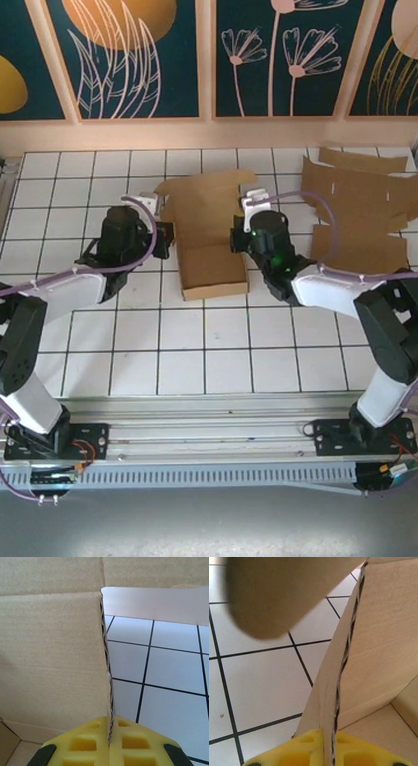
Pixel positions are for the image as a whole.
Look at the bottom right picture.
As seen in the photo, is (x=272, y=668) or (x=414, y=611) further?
(x=272, y=668)

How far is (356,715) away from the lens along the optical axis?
22.9 centimetres

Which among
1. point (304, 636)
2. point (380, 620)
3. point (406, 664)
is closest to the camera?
point (380, 620)

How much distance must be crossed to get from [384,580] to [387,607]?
17 mm

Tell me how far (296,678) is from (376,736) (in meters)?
0.122

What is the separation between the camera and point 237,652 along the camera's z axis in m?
0.271

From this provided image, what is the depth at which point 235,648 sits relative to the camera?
274 millimetres

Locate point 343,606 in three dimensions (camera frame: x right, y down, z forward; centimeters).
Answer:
(5.6, -10.2, 38.7)

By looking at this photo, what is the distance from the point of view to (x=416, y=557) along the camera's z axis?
0.249 feet

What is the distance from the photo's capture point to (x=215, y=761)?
0.193m

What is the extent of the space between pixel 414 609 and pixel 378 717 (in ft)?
0.617

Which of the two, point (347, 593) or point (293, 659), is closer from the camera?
point (293, 659)

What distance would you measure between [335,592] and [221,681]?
272 millimetres

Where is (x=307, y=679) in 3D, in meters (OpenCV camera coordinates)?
(-0.007, 0.023, 0.272)

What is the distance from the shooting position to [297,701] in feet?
0.817

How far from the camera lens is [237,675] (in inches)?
9.87

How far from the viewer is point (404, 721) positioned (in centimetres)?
26.8

